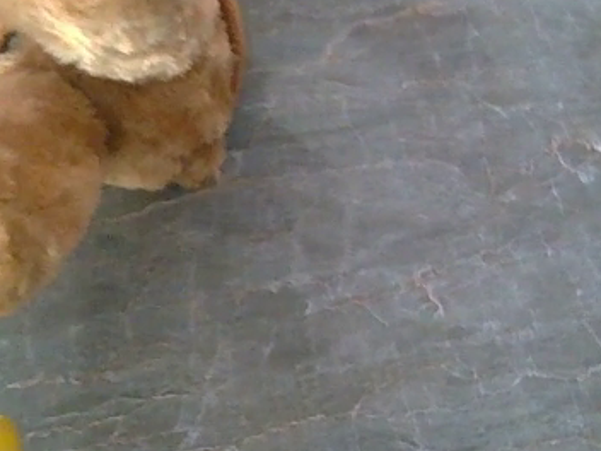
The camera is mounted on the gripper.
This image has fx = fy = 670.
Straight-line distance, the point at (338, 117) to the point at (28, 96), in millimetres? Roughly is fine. 141
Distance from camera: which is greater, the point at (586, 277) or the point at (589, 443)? point at (586, 277)
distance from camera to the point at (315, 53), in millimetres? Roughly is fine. 359
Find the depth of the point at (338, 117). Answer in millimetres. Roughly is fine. 323
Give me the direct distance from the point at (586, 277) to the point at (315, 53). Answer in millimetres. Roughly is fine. 189
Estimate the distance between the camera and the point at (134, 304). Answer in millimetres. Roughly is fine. 272
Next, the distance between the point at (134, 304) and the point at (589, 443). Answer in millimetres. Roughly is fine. 173
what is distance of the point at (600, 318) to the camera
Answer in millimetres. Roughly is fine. 229
